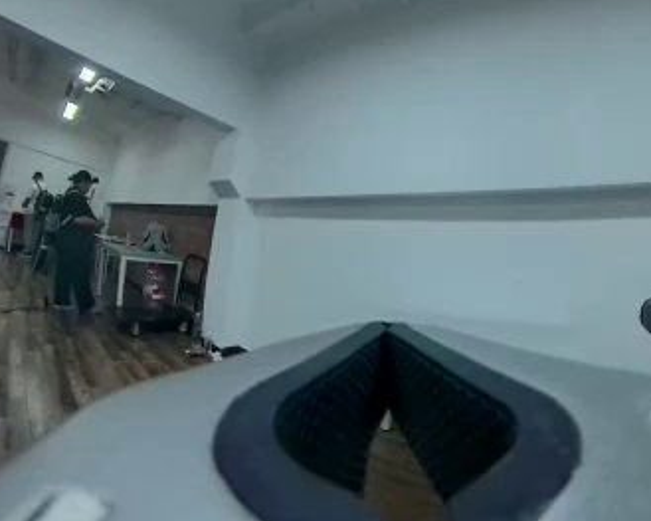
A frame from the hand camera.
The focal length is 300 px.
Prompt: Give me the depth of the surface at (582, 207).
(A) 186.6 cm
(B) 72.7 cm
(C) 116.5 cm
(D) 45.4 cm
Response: C

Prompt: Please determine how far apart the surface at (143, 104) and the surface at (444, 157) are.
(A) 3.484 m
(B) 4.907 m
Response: B

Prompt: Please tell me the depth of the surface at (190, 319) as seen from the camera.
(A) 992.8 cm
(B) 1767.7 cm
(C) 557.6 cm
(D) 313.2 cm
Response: D

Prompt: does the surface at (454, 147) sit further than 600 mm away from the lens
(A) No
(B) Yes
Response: B

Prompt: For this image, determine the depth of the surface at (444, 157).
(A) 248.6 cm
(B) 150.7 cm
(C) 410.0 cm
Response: B

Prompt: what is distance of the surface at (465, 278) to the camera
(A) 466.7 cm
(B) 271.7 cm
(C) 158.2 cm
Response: C

